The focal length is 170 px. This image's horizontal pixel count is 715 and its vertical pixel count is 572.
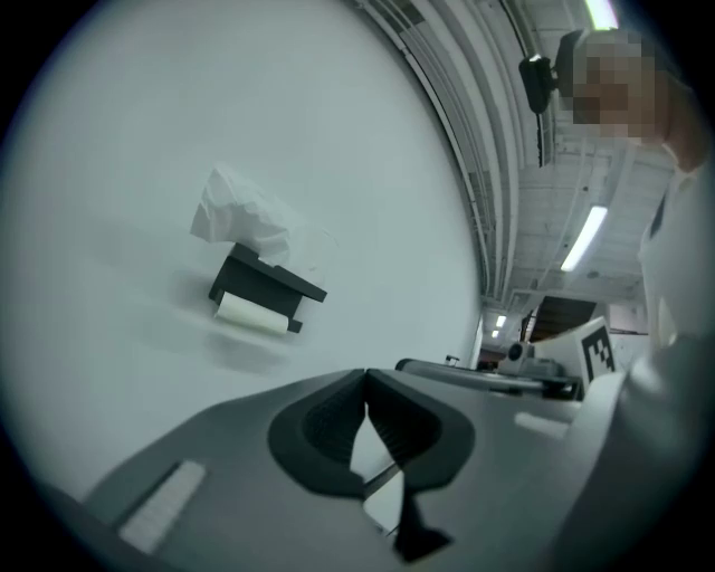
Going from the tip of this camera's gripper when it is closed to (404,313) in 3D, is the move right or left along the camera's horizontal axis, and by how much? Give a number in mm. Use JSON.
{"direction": "right", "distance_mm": 173}

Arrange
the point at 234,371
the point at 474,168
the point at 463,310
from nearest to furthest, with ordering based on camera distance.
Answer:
the point at 234,371 < the point at 474,168 < the point at 463,310

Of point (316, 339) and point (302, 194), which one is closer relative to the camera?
point (302, 194)

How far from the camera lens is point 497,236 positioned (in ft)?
5.170

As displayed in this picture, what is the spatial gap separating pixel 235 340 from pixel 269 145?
0.381m

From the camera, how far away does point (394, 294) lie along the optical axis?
0.595 meters

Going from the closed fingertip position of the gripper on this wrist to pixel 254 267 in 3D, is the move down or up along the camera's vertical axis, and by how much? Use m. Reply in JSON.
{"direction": "up", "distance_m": 0.077}

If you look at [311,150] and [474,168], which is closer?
[311,150]

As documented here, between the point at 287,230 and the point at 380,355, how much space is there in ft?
1.680

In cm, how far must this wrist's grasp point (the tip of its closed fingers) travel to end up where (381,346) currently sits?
49.3

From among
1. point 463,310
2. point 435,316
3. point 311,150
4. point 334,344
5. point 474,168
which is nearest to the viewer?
point 311,150

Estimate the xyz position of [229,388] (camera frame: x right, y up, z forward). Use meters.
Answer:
(-0.255, -0.202, 0.249)

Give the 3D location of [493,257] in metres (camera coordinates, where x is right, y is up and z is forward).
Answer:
(1.908, 0.396, 2.037)

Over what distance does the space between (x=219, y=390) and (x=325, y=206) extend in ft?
1.470

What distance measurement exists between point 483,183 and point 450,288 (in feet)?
3.512

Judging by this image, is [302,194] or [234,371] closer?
[234,371]

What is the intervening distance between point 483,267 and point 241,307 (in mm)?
3069

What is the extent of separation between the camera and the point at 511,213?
49.64 inches

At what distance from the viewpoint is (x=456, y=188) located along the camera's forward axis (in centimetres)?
113.0

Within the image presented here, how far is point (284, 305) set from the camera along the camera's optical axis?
32.3 cm

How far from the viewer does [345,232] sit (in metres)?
0.413

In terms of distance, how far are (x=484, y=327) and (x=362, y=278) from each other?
530.0 cm

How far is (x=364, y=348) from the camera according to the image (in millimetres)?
508

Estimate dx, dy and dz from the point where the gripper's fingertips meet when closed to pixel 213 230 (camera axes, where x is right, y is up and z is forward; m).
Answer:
(-0.182, 0.118, 0.049)

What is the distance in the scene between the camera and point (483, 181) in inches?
46.15

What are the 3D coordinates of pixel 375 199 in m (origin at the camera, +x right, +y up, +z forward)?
(0.047, 0.258, 0.474)

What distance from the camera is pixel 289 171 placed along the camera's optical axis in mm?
293
